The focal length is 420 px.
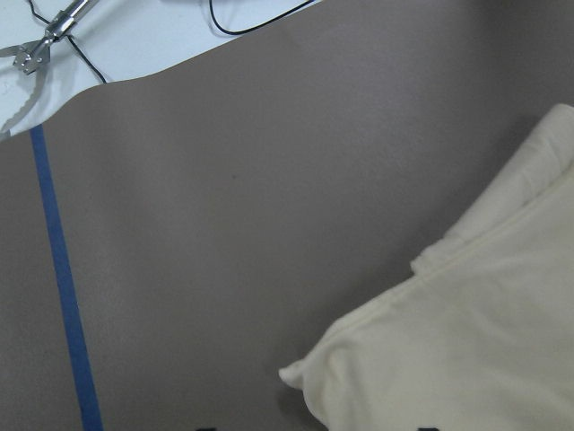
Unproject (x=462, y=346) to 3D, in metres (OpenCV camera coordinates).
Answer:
(0.088, 0.065, 0.210)

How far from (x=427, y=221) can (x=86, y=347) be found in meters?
0.207

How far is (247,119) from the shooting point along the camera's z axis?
0.288m

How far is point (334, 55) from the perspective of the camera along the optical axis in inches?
11.90

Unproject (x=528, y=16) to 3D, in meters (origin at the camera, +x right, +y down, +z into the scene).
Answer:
(0.170, -0.142, 0.292)

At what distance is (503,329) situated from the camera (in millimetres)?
210

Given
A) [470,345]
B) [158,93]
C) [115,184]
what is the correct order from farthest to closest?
1. [158,93]
2. [115,184]
3. [470,345]

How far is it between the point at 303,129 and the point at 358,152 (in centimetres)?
4.0

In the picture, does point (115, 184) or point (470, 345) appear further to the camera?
point (115, 184)

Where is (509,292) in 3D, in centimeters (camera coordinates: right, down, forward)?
(11.5, 3.8, 21.5)

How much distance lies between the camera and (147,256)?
25.5 cm

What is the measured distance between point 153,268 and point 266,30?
0.657 ft

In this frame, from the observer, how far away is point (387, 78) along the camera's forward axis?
0.287m

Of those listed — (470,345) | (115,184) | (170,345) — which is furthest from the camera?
(115,184)

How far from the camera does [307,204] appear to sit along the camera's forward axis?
25.5 cm

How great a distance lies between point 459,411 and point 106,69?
474 mm

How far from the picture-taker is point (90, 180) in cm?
28.5

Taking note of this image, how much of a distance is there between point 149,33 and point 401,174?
377 millimetres

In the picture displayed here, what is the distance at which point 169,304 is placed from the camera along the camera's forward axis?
24.0 centimetres

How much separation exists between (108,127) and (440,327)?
0.258 meters

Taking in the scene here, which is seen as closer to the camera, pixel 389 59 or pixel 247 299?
pixel 247 299

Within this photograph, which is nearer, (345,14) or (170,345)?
(170,345)

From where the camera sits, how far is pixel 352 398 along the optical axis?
0.206 meters
